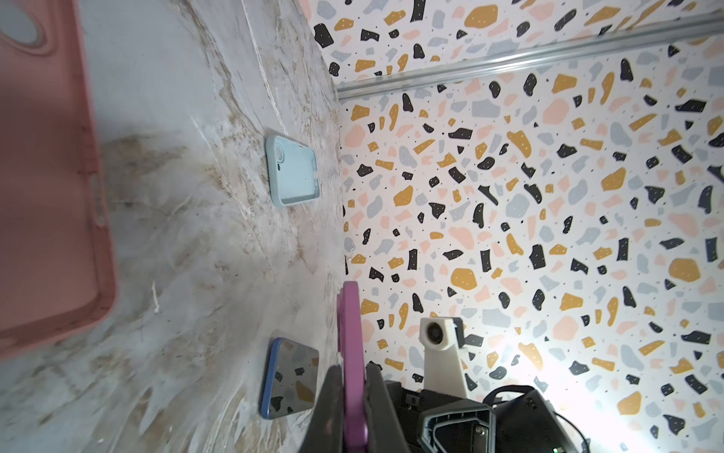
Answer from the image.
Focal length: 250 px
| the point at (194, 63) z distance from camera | 190 mm. |
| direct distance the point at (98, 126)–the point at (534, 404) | 402 mm. |
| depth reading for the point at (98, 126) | 127 mm. |
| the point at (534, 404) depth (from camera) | 263 mm. |
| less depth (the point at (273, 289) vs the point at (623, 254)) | The point at (273, 289). |
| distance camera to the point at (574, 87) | 609 mm. |
